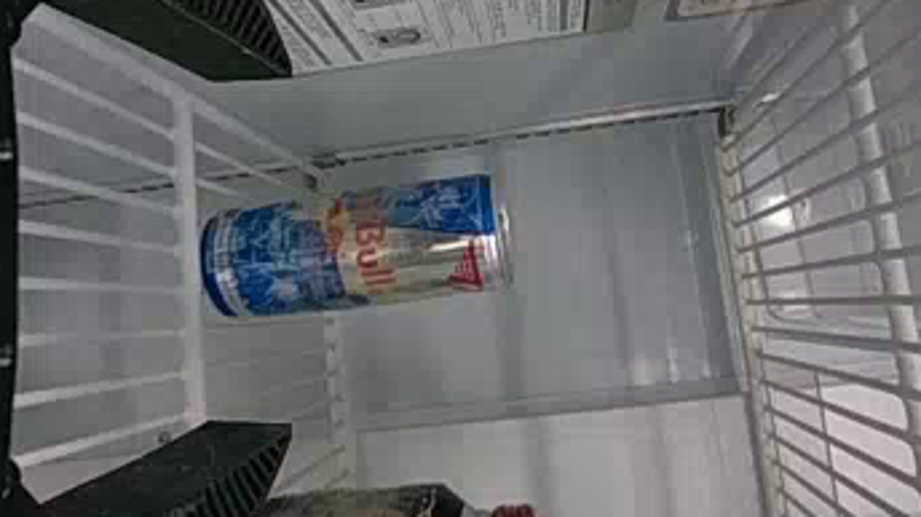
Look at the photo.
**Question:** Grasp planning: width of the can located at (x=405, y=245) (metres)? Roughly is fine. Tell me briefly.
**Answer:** My estimate is 0.05 m.

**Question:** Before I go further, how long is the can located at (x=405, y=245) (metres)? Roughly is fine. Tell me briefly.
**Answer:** 0.13 m, roughly.

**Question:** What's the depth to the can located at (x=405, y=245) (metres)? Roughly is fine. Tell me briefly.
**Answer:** Maybe 0.24 m.

